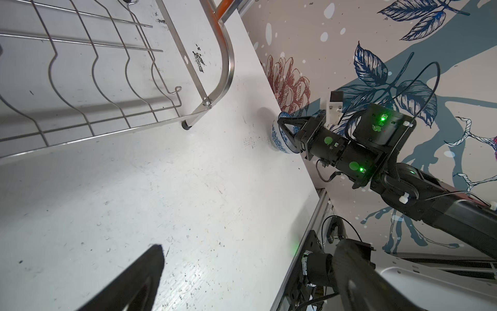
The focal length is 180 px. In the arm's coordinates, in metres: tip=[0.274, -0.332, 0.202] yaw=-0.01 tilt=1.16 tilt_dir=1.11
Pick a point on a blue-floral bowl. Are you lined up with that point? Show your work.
Blue-floral bowl: at (277, 140)
Spot straight below the gripper: (135, 255)
Error right in the picture: about 0.269 m
Error up in the picture: about 0.257 m
Picture right, in the arm's axes = (cos(yaw), sin(yaw)) = (cos(-0.01), sin(-0.01)) = (1.000, -0.010)
Picture up, in the arm's axes = (-sin(yaw), cos(yaw)) = (0.010, 1.000)
Move = error right * picture right + error up * picture up = 0.269 * (1.000, -0.010) + 0.257 * (0.010, 1.000) = (0.272, 0.254) m
Goal = tip + move = (0.274, -0.332) + (0.272, 0.254) = (0.546, -0.078) m
Distance to move = sqrt(0.272^2 + 0.254^2) = 0.372 m
Lined up (within 0.02 m)? 0.372 >= 0.02, so no
